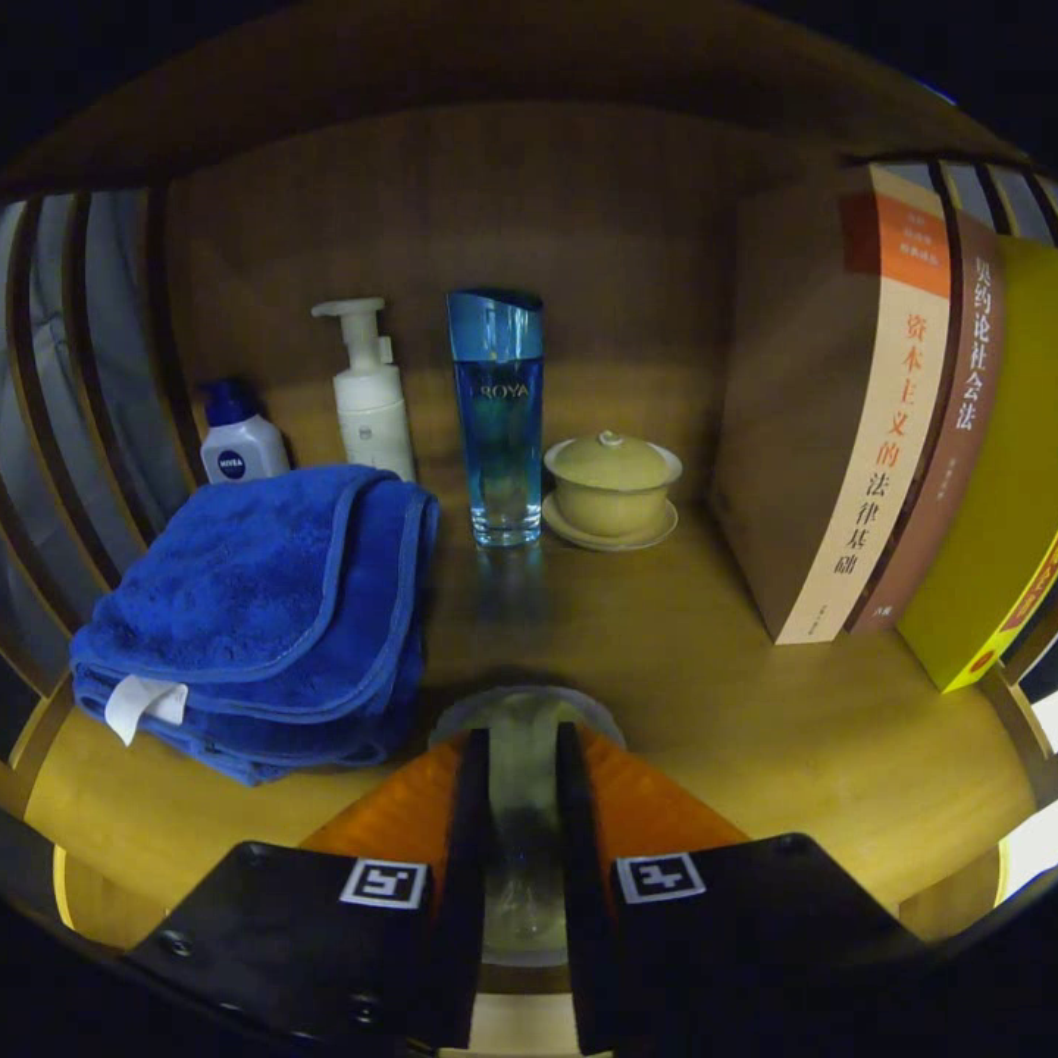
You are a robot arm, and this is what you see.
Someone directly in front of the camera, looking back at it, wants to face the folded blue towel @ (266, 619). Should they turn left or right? Right
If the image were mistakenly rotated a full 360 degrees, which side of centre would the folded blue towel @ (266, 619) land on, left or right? Left
